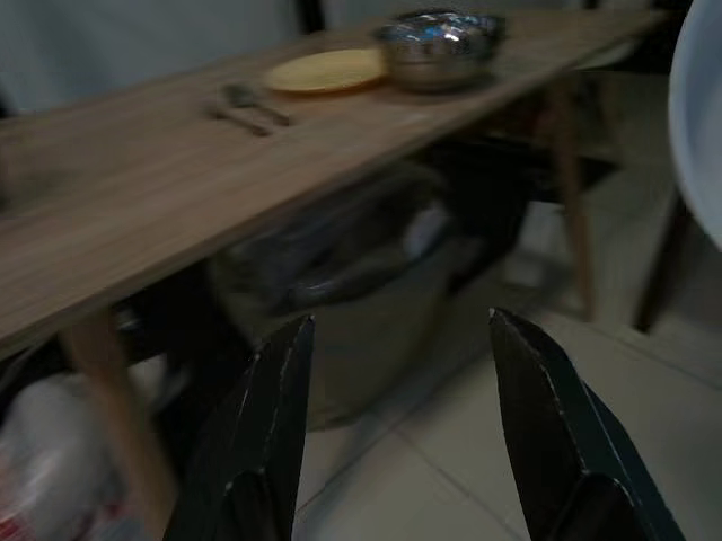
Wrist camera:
Which object has the greater depth, the surface at (446,115) or the surface at (549,399)?
surface at (446,115)
What's the length of the vector from the surface at (220,225) to the surface at (446,115)? I need it in millimeters. Just the number.
299
Determine the distance from the surface at (549,399) to the surface at (44,470). I need it in millimeters. Just the number.
957
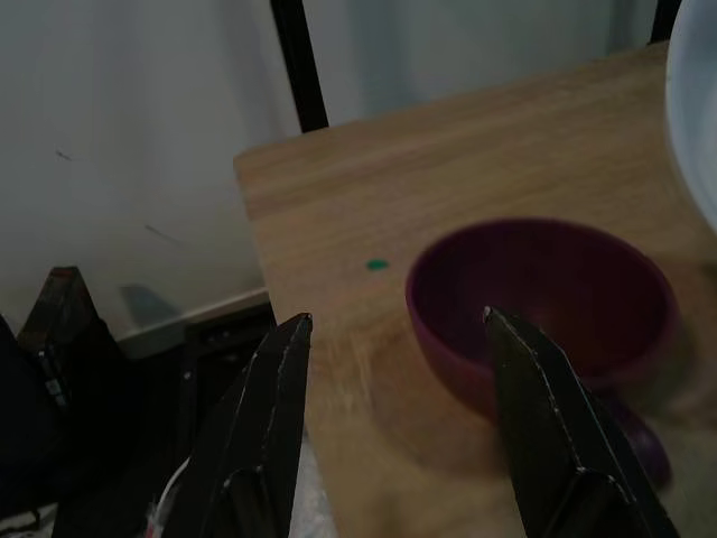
Which object has the greater depth, the surface at (474,249) or the surface at (244,464)?
surface at (474,249)
What's the length of the vector from the surface at (683,442) to the surface at (272,493)? I need it in millimeters. Just the number.
195
Determine the distance from the surface at (474,249) to the surface at (332,406). I need it in millimeters. Just the number.
105
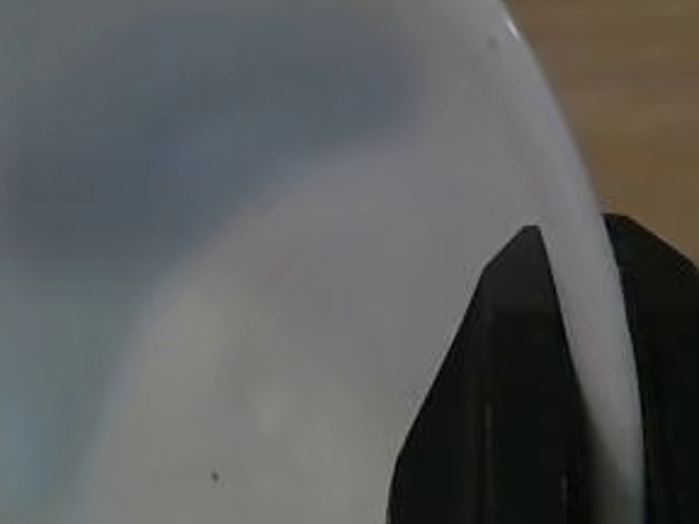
Which object has the greater depth, the surface at (535,190) or the surface at (304,365)?
surface at (304,365)
What's the length of the vector from the surface at (404,221) to the surface at (535,190)? I need it in millimeters. Just the number.
38
Determine the distance from the surface at (324,479) to the surface at (35,326). I need it in millimeters. Just the number.
50
